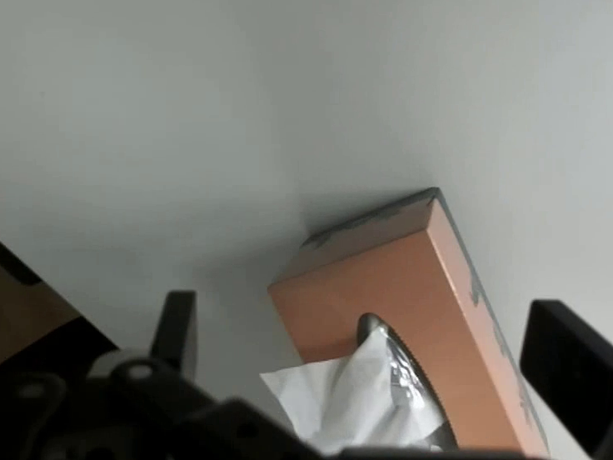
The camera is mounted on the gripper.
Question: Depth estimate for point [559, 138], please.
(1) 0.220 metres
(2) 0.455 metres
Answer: 2

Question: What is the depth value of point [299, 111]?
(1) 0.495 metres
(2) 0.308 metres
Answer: 1

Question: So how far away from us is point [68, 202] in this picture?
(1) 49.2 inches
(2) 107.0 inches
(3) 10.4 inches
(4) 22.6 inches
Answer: 4

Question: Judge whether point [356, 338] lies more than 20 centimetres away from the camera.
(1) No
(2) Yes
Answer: 2

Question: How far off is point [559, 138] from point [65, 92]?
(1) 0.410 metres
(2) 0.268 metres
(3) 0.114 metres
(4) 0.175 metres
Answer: 1

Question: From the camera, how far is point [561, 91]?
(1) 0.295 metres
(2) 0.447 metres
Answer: 2

